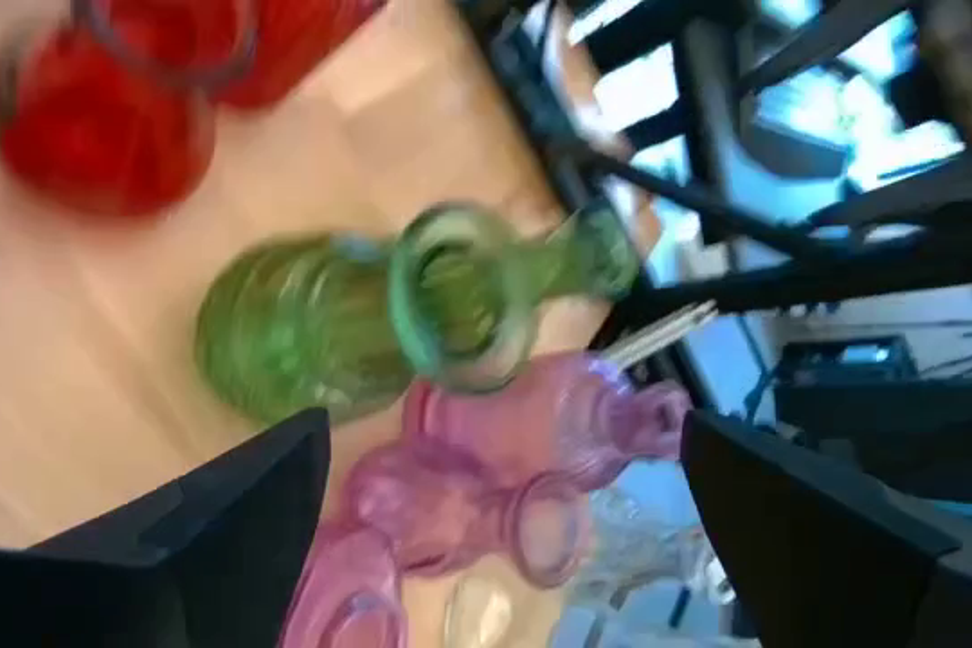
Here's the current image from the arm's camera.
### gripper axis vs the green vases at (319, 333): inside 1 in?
No.

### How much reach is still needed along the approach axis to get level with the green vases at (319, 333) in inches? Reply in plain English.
About 2.6 in, forward only.

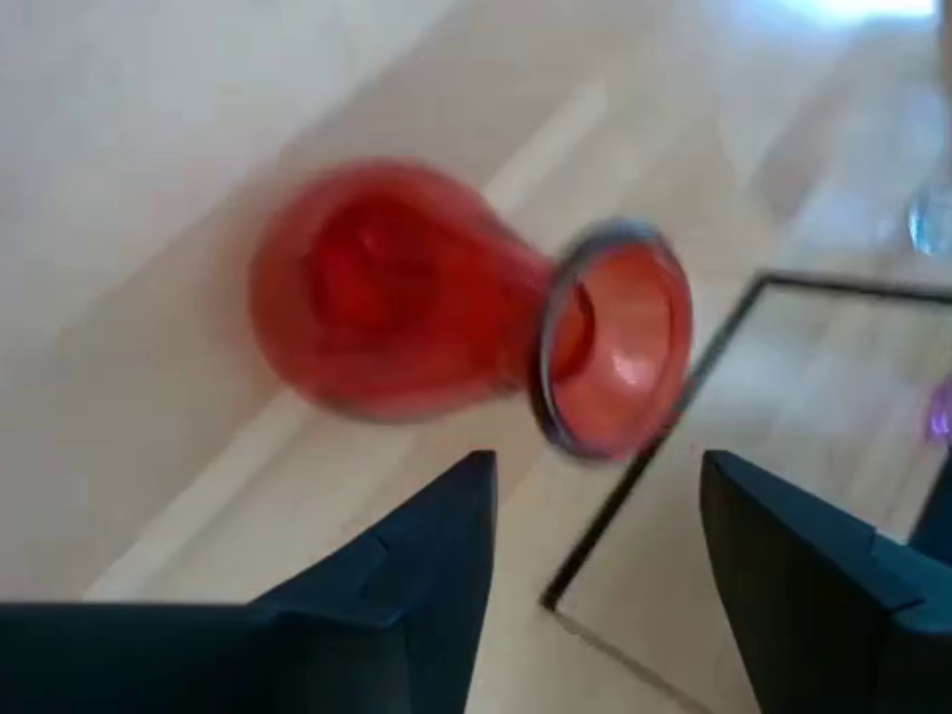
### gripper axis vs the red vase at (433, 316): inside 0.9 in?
No.

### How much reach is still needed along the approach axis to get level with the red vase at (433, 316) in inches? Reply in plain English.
About 1.4 in, forward only.

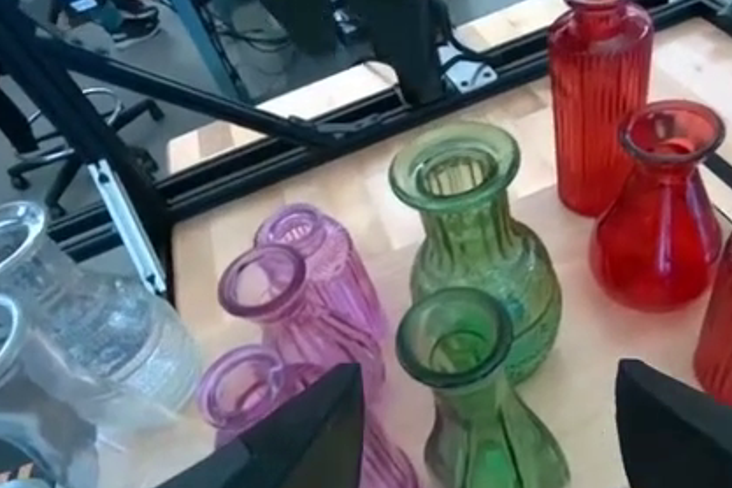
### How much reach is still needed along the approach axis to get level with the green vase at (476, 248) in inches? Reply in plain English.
About 5.0 in, forward only.

